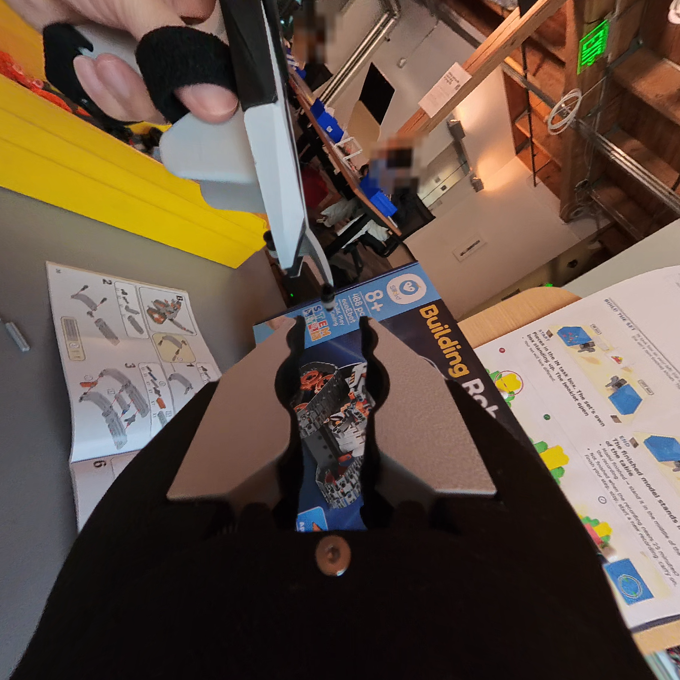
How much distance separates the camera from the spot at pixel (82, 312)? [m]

In camera coordinates, the spot at pixel (82, 312) has a depth of 0.259 m.

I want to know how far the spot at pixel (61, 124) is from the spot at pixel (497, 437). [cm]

A straight line from the spot at pixel (61, 124) to the spot at pixel (497, 437) would be 36.6 cm long.

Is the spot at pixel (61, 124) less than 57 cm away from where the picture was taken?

Yes

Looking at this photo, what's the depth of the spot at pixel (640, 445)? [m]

In this image, the depth of the spot at pixel (640, 445) is roughly 0.301 m.

